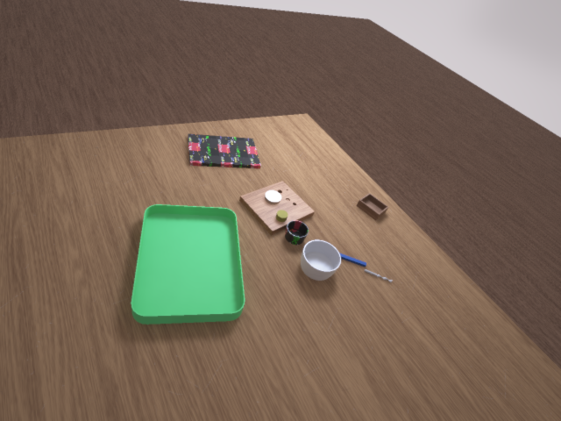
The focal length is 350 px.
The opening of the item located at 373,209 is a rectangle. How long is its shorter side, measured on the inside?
0.048m
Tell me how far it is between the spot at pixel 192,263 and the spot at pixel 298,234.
0.265m
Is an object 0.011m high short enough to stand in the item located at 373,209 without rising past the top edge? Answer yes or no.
yes
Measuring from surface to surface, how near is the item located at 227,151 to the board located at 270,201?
0.083m
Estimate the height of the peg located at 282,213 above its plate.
0.014m
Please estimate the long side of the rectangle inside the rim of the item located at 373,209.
0.061m
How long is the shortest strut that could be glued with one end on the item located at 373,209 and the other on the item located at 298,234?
0.216m
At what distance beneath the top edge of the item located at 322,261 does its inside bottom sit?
0.036m
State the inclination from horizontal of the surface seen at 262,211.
1°
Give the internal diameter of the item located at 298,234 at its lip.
0.050m
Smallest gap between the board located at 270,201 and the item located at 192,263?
0.055m
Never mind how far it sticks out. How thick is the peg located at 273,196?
0.041m
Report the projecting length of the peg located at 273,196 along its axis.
0.010m
